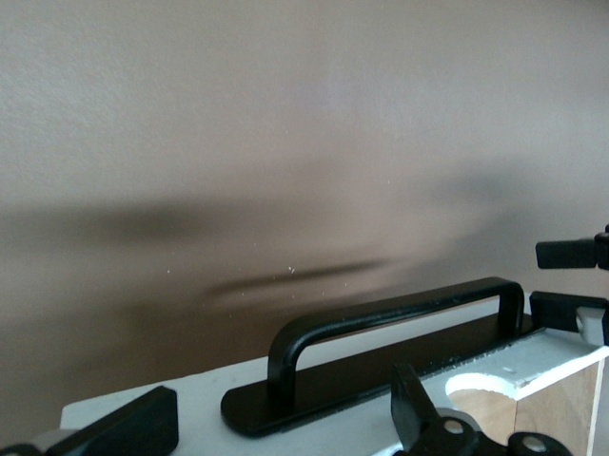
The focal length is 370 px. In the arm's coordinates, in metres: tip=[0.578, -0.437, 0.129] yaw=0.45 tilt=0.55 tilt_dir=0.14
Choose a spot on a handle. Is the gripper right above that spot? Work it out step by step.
Handle: at (307, 330)
Going straight down, the gripper lands at: (284, 371)
Offset right in the image ≈ 0.010 m
Offset up in the image ≈ 0.020 m
Image right, in the arm's axes = (cos(yaw), sin(yaw)) = (cos(0.45), sin(0.45)) = (0.900, 0.435)
Image up, in the arm's axes = (-sin(yaw), cos(yaw)) = (-0.435, 0.900)
Move = offset right × image right + offset up × image up = 0.010 × (0.900, 0.435) + 0.020 × (-0.435, 0.900) = (0.000, 0.022) m
Target = tip + move = (0.578, -0.437) + (0.000, 0.022) = (0.578, -0.415) m
Distance to move = √(0.000² + 0.022²) = 0.022 m
Lined up (within 0.02 m)? 0.022 ≥ 0.02, so no
